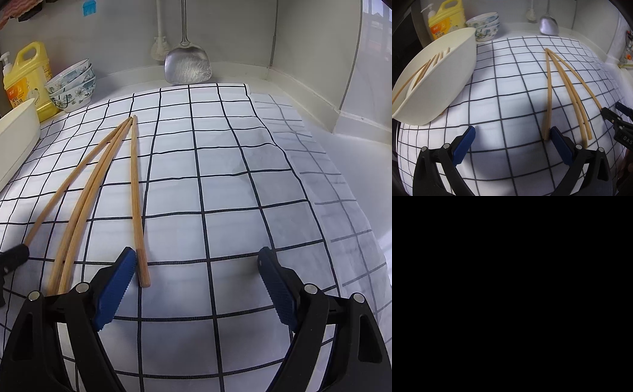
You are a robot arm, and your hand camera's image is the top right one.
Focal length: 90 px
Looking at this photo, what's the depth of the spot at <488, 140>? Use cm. 10.7cm
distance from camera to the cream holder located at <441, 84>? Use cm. 9.1cm
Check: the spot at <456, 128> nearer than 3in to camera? nope
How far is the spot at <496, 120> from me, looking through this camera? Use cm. 12.1cm
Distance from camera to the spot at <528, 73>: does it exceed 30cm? nope
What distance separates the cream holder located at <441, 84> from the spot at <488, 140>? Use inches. 3.7in
